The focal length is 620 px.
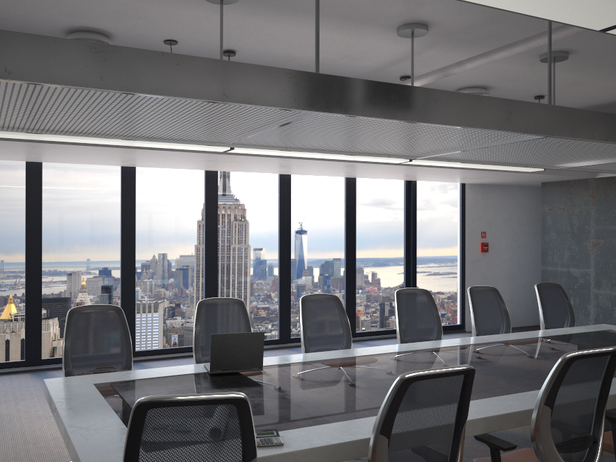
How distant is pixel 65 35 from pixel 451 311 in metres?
7.69

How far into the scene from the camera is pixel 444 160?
514 centimetres

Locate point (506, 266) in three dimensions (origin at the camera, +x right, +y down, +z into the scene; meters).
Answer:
(3.54, 0.63, 11.18)

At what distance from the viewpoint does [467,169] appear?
8.30m

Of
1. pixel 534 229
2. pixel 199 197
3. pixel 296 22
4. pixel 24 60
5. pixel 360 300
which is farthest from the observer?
pixel 534 229

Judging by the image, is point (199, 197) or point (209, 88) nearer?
point (209, 88)

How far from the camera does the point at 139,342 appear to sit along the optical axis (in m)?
8.14

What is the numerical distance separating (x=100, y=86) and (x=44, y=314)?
229 inches

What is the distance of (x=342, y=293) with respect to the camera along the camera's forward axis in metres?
9.65

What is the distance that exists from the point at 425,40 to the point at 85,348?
3701mm

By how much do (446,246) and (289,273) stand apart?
2.98 metres

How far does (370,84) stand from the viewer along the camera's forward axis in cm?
317

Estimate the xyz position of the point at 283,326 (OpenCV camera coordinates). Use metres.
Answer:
(-0.36, 1.42, 9.14)

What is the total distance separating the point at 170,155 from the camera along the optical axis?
6.76 metres

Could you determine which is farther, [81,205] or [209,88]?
[81,205]

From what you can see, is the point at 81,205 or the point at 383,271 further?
the point at 383,271

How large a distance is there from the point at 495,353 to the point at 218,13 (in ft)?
11.2

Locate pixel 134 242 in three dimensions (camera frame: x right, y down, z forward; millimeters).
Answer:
(-2281, 152, 8097)

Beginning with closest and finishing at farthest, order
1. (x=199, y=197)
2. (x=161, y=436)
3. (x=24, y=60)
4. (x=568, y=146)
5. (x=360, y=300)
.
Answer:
1. (x=161, y=436)
2. (x=24, y=60)
3. (x=568, y=146)
4. (x=199, y=197)
5. (x=360, y=300)

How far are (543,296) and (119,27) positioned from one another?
494 cm

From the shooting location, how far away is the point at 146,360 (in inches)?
319

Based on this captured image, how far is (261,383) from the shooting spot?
12.9 ft

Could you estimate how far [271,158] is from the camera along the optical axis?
7.02 meters
